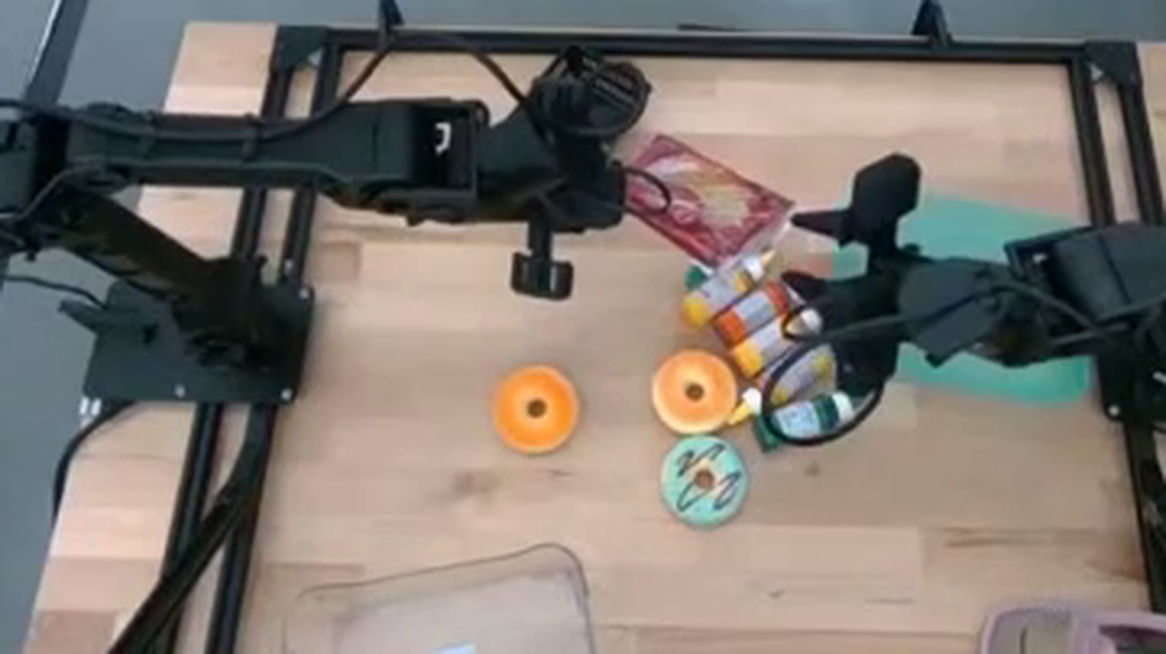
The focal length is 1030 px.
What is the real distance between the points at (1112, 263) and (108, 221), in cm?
71.5
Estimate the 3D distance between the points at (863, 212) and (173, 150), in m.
0.468
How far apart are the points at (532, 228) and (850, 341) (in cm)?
29.4
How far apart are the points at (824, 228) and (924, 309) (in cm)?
15.2
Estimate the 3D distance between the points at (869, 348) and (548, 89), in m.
0.331
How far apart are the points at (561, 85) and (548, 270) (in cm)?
15.0
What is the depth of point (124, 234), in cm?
78.2
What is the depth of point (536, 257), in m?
0.850
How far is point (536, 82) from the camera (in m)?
0.851
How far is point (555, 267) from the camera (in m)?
0.842
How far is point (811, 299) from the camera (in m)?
0.826
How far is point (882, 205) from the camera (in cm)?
73.8
